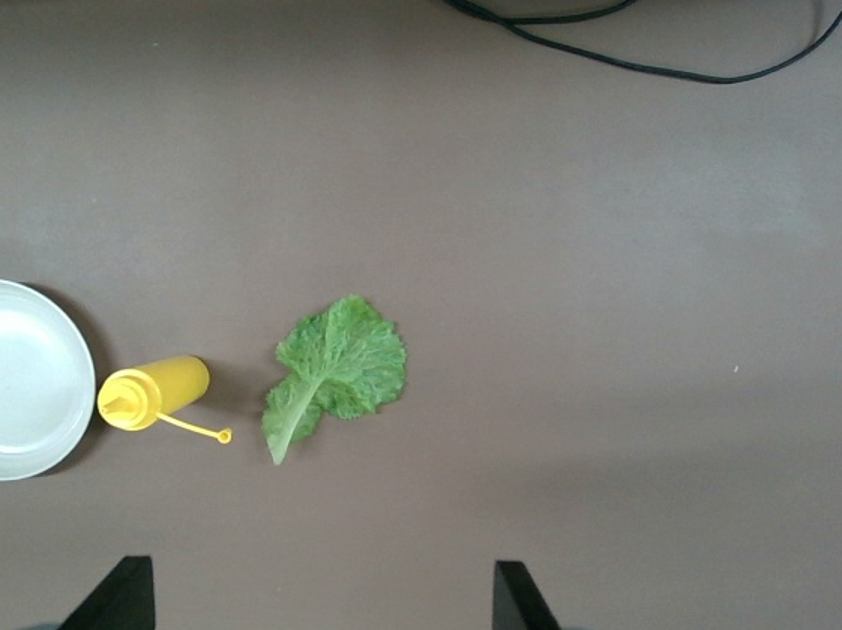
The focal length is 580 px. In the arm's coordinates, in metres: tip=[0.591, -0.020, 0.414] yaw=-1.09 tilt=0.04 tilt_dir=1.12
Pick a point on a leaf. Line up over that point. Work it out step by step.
Leaf: at (344, 356)
Where the gripper would land: (362, 390)
Gap right in the picture ≈ -0.016 m
Gap up in the picture ≈ 0.033 m
Picture right, in the arm's axes = (cos(yaw), sin(yaw)) = (cos(-1.09), sin(-1.09)) = (0.462, -0.887)
Picture up, in the arm's axes = (-sin(yaw), cos(yaw)) = (0.887, 0.462)
Move = gap right × picture right + gap up × picture up = -0.016 × (0.462, -0.887) + 0.033 × (0.887, 0.462) = (0.022, 0.029) m
Goal = tip + move = (0.591, -0.020) + (0.022, 0.029) = (0.613, 0.009) m
Length of the move = √(0.022² + 0.029²) = 0.036 m
Already lined up (within 0.02 m)? 0.036 ≥ 0.02, so no
